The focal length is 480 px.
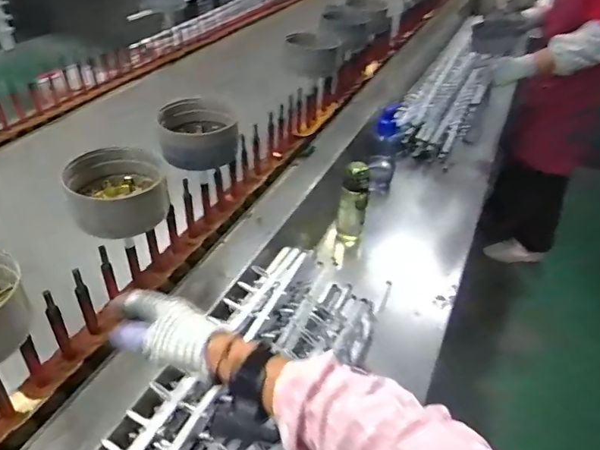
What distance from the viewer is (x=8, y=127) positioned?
1226mm

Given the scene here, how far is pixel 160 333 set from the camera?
19.53 inches

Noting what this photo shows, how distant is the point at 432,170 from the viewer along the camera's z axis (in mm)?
1614

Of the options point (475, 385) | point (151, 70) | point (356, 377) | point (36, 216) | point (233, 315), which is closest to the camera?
point (356, 377)

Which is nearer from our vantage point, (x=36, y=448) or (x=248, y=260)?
(x=36, y=448)

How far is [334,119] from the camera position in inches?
54.39

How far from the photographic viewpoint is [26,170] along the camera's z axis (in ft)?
4.20

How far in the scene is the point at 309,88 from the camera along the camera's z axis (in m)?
1.26

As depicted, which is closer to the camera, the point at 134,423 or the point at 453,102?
the point at 134,423

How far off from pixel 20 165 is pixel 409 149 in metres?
1.17

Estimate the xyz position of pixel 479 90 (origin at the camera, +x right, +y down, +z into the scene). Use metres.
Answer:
(0.627, -0.471, 1.686)

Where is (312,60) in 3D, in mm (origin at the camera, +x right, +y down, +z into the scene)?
(32, -410, 1196)

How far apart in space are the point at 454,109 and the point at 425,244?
0.52 metres

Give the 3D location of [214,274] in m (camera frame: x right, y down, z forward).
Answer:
(-0.163, 0.094, 0.915)

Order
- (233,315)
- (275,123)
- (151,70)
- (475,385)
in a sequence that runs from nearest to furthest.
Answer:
1. (233,315)
2. (275,123)
3. (151,70)
4. (475,385)

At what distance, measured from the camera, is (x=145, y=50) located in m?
1.77

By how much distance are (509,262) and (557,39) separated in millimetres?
1154

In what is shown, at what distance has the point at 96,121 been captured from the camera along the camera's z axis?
1.45 metres

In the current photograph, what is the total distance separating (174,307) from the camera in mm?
526

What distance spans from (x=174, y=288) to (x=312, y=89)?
66.9cm

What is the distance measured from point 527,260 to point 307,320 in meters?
1.86

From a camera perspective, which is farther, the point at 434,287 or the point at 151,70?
the point at 434,287

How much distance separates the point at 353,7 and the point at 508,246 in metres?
1.43
